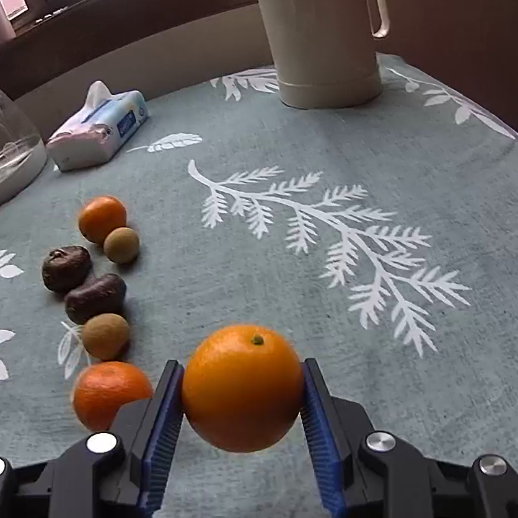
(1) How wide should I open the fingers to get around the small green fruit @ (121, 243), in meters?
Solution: Probably around 0.028 m.
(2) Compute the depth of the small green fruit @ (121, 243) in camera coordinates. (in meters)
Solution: Maybe 0.269 m.
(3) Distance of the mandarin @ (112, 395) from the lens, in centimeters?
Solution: Somewhere near 15.8 cm.
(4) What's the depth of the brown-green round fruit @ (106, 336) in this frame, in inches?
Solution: 8.0 in from the camera.
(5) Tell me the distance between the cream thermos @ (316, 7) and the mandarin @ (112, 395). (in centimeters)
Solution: Around 38.3 cm.
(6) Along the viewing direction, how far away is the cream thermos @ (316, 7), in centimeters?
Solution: About 31.2 cm.
